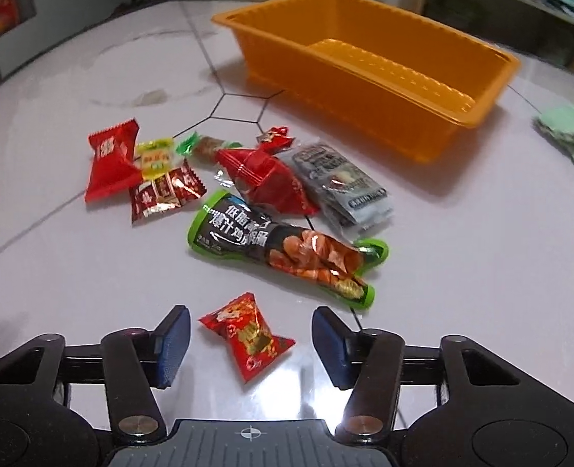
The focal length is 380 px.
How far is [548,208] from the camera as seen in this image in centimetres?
28.6

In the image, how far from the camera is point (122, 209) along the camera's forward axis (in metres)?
0.259

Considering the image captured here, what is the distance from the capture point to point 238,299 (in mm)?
211

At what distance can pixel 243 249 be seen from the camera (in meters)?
0.221

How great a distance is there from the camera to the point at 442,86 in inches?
15.83

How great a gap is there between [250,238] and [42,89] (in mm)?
372

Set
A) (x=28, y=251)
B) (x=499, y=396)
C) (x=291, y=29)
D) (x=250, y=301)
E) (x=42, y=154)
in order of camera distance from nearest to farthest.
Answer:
1. (x=499, y=396)
2. (x=250, y=301)
3. (x=28, y=251)
4. (x=42, y=154)
5. (x=291, y=29)

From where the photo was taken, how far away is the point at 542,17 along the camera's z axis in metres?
1.033

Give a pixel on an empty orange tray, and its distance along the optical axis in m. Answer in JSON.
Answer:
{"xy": [359, 73], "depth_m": 0.269}

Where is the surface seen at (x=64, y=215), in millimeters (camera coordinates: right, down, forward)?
(-166, -13, 252)

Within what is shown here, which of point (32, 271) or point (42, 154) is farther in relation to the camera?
point (42, 154)

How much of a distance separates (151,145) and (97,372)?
23.9cm

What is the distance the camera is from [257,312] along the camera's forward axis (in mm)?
196

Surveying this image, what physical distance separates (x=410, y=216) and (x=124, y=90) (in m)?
0.318

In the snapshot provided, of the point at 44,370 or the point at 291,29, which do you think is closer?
the point at 44,370

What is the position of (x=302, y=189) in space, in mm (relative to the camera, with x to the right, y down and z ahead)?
(10, -29, 251)

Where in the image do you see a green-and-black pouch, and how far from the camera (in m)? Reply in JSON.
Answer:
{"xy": [282, 248], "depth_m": 0.213}

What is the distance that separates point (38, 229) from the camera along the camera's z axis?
0.795 ft

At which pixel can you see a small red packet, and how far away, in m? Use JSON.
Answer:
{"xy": [246, 337], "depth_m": 0.183}

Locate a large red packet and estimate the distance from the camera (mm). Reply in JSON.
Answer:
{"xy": [110, 163], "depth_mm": 253}

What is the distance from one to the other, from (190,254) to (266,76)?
22.7 cm
